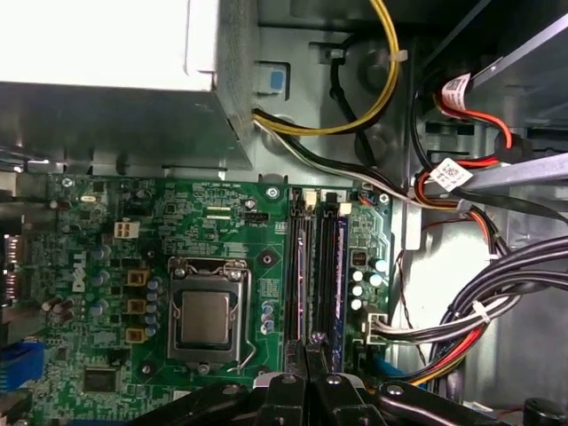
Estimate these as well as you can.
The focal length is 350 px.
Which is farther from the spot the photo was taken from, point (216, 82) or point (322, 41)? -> Point (322, 41)
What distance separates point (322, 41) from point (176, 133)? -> Approximately 15.4 cm
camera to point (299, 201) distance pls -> Approximately 22.4 cm
